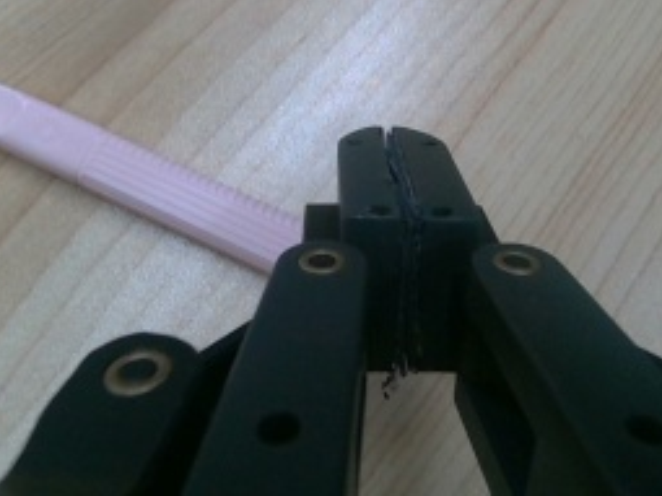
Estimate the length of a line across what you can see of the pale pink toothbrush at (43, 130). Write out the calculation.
Physical span ≈ 1.2 cm
Opposite edges: (31, 158), (55, 106)
Span in the image = √((55 − 31)² + (158 − 106)²) = 57 px
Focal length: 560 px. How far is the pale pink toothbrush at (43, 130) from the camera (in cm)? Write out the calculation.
Distance from the camera = focal length × physical span ÷ span in the image = 560 × 1.2 ÷ 57 = 11.8 cm
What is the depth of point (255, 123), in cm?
12.6
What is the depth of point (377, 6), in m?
0.14
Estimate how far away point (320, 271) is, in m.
0.07
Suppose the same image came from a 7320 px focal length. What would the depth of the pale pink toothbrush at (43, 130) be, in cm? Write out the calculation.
Distance from the camera = focal length × physical span ÷ span in the image = 7320 × 1.2 ÷ 57 = 154.1 cm
